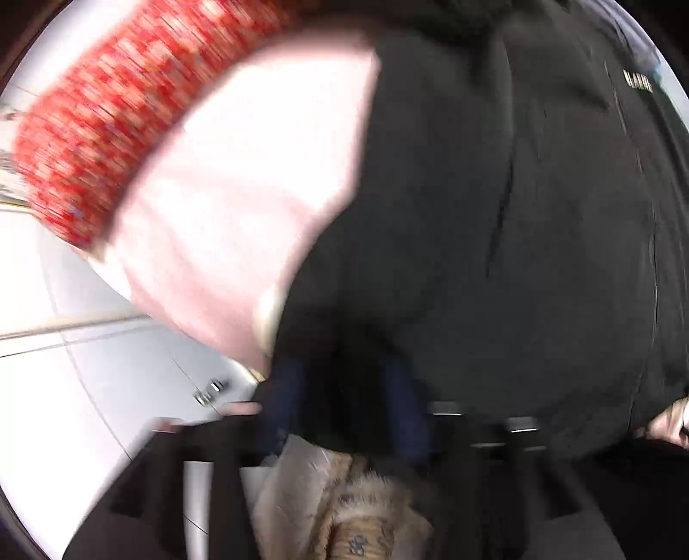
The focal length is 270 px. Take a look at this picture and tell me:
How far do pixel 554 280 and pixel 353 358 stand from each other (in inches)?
4.67

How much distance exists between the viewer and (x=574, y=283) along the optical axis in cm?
10.6

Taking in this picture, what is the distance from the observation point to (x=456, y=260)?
12.5cm

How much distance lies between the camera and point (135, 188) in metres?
0.179

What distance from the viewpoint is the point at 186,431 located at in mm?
67

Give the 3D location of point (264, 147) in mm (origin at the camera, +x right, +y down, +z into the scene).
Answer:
(-58, -102, 164)

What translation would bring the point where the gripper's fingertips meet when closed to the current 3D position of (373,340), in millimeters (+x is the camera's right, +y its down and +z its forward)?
(15, -9, 10)

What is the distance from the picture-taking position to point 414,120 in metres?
0.123

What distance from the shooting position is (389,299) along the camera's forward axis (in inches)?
5.34

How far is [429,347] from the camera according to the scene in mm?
133

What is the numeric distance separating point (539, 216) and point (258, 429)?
0.516 ft

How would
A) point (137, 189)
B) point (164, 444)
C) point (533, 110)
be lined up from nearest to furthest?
1. point (164, 444)
2. point (533, 110)
3. point (137, 189)

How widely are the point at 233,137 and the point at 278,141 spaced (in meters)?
0.043

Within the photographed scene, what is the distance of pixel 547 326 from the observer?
0.369ft

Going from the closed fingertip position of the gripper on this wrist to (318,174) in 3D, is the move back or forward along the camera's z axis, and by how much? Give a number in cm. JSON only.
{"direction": "forward", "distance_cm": 2.4}

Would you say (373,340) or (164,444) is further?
(373,340)

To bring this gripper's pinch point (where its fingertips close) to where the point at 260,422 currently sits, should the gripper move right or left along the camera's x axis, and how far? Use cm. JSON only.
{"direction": "left", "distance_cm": 2.6}

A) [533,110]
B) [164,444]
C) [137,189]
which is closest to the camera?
[164,444]

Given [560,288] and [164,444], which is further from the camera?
[560,288]

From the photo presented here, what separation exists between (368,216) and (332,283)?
1.60 inches

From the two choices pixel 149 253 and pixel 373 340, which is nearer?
pixel 373 340

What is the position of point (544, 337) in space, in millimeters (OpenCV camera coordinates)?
(107, 25, 114)

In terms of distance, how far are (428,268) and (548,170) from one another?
94 mm

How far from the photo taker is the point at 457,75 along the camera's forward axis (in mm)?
109

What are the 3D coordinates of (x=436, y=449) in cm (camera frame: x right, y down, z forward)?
(2.6, 4.5, 6.3)

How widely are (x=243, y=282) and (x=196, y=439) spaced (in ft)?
0.404

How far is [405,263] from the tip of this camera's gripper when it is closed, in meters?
0.057
